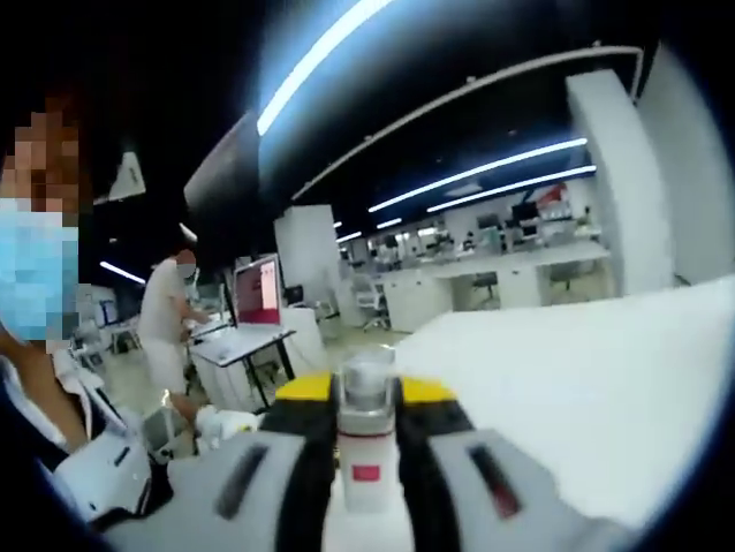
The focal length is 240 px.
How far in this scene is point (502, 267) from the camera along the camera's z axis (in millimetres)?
2181

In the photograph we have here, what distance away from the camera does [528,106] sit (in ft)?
7.03

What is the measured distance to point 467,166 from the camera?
4.25 meters

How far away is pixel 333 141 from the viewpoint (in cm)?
296.8

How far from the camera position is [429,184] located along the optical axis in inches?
188.86

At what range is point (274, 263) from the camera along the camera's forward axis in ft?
2.44

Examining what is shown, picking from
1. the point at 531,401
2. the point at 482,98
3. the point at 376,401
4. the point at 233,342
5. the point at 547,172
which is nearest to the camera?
the point at 376,401

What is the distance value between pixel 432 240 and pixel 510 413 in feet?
16.10

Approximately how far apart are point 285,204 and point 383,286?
115.90 inches

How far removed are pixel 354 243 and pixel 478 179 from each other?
321.7 centimetres

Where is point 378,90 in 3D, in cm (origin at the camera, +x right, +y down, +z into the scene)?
(12.1, -200.0, 204.1)

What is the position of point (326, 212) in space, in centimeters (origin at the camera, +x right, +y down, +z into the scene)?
(-91.8, -142.2, 524.1)

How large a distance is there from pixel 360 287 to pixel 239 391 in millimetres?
2402

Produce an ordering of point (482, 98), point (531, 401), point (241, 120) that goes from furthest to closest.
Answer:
point (482, 98) > point (241, 120) > point (531, 401)

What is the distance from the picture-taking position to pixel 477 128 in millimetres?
2886

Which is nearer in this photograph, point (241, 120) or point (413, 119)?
point (241, 120)

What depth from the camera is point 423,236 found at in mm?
5081

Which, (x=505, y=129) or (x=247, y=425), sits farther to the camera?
(x=505, y=129)

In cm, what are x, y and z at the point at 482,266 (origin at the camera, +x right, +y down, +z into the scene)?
(133.2, -10.3, 258.6)

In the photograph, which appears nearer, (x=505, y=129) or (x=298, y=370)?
(x=298, y=370)

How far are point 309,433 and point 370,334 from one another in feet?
11.61

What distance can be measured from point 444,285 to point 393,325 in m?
0.92

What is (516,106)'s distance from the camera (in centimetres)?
220.7
